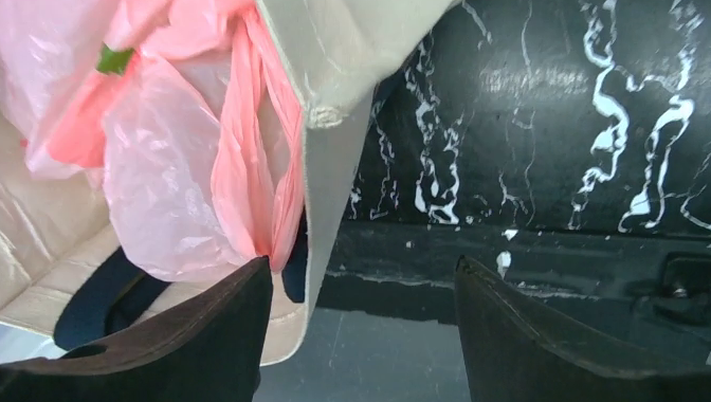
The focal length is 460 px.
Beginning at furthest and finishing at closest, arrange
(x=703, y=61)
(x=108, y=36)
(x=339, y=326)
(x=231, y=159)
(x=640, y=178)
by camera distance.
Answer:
(x=339, y=326), (x=640, y=178), (x=703, y=61), (x=108, y=36), (x=231, y=159)

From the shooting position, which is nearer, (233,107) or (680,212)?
(233,107)

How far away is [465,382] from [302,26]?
480 mm

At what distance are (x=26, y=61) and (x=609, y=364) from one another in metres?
0.257

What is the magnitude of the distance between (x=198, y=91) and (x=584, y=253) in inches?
13.38

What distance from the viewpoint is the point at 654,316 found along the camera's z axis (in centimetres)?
39.4

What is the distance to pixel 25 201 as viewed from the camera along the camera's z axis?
0.291 meters

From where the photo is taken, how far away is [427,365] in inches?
20.27

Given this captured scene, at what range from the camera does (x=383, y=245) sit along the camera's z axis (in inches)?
18.01

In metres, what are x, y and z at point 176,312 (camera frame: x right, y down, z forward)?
(-0.037, 0.023, 0.095)

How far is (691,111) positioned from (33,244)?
1.467ft

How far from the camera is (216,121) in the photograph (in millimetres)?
194

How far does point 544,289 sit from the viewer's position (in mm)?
418

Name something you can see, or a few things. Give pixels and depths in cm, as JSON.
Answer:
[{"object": "green scrap", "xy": [112, 57], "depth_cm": 20.4}]

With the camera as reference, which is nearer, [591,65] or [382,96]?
[591,65]

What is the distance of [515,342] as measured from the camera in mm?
86

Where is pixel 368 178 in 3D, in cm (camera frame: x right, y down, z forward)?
(1.2, -2.1, 42.6)

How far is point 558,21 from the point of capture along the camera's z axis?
0.315 meters
